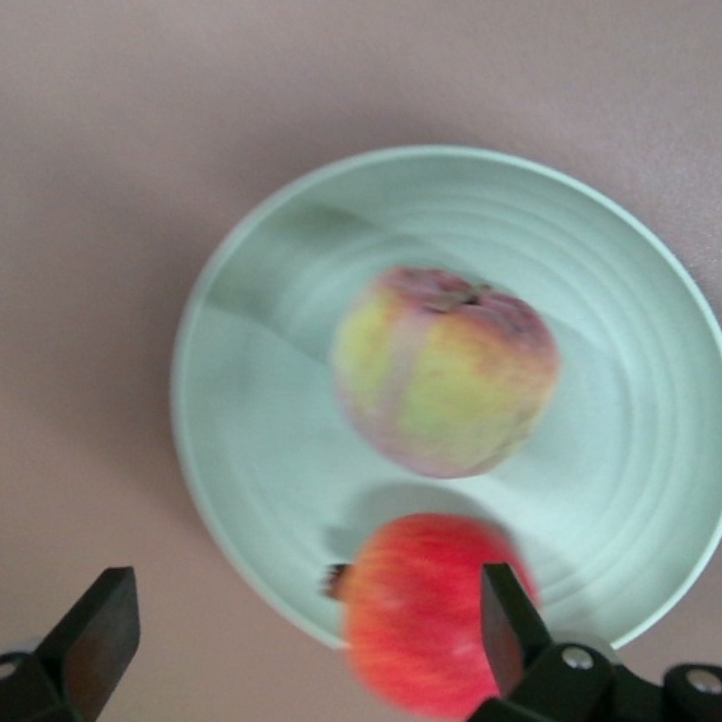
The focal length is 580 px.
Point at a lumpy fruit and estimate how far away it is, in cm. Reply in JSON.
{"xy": [442, 370], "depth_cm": 17.5}
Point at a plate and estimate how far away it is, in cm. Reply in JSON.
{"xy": [254, 421], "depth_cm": 27.5}
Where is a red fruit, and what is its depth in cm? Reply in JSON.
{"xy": [421, 615], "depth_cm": 20.0}
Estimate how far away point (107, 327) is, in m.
0.296
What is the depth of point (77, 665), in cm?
11.6
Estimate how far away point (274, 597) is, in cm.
27.4
